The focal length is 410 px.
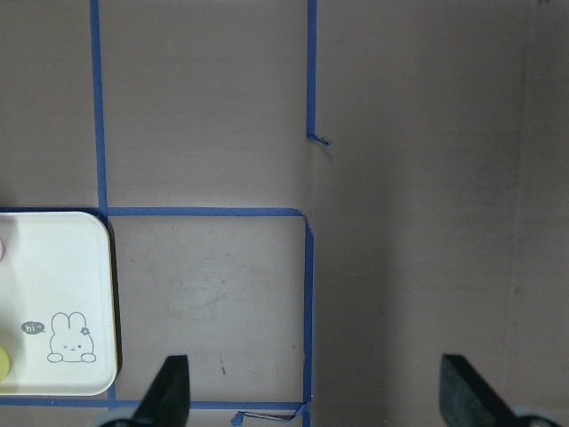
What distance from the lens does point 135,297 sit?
0.491 metres

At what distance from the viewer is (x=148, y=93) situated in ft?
1.521

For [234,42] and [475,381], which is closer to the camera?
[475,381]

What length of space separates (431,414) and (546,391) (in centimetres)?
14.2

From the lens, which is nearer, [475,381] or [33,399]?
[475,381]

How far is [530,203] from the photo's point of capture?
1.554 feet

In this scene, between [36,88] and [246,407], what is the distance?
0.447 m

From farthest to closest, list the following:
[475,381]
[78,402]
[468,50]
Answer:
[78,402], [468,50], [475,381]

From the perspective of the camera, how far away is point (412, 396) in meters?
0.502

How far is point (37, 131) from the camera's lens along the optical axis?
1.540ft

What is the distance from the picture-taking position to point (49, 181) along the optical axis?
476 millimetres

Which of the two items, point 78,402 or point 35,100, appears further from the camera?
point 78,402

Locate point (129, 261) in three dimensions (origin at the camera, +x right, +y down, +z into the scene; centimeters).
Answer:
(-18.6, 5.5, 48.6)

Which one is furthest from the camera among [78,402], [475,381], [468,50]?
[78,402]

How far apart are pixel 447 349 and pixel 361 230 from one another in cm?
17.8

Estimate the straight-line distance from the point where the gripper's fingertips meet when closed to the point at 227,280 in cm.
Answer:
33.8

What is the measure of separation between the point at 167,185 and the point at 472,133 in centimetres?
35.2

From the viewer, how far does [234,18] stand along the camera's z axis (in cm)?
45.3

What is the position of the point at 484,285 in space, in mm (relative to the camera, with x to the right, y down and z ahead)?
(232, 82, 485)

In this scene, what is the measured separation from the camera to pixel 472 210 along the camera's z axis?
47.5 cm

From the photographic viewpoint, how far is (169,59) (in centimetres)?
45.9

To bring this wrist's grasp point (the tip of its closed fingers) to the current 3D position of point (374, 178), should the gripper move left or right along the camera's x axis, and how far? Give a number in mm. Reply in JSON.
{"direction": "right", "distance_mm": 88}

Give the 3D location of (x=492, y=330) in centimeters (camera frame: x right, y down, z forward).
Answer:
(24.5, 13.7, 49.1)

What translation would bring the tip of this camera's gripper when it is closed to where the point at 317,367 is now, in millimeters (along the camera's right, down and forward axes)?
(25, 127, 338)

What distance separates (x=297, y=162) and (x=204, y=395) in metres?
0.305

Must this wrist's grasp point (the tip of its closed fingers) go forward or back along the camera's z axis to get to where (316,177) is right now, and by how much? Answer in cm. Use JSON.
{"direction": "forward", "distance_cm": 31.2}

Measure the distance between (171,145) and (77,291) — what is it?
0.678 feet
